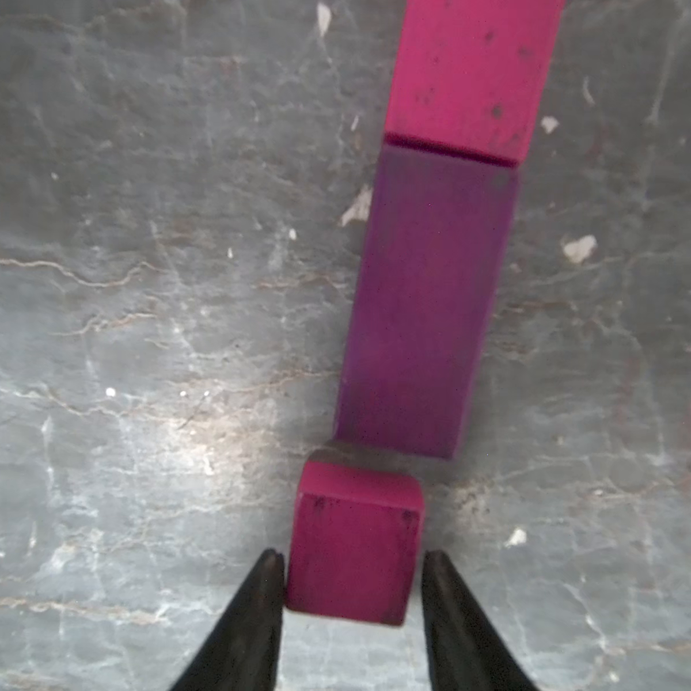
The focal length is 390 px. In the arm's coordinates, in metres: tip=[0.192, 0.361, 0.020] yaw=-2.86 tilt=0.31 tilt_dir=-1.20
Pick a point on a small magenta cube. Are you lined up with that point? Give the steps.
Small magenta cube: at (354, 551)
Where the gripper would land: (361, 567)
Error right in the picture ≈ -0.001 m
Error up in the picture ≈ 0.008 m
Picture right, in the arm's axes = (cos(yaw), sin(yaw)) = (cos(-2.86), sin(-2.86)) = (-0.961, -0.278)
Picture up, in the arm's axes = (-sin(yaw), cos(yaw)) = (0.278, -0.961)
Move = error right × picture right + error up × picture up = -0.001 × (-0.961, -0.278) + 0.008 × (0.278, -0.961) = (0.003, -0.007) m
Target = tip + move = (0.192, 0.361) + (0.003, -0.007) = (0.195, 0.354) m
Distance to move = √(0.003² + (-0.007)²) = 0.008 m
Lined up (within 0.02 m)? 0.008 < 0.02, so yes
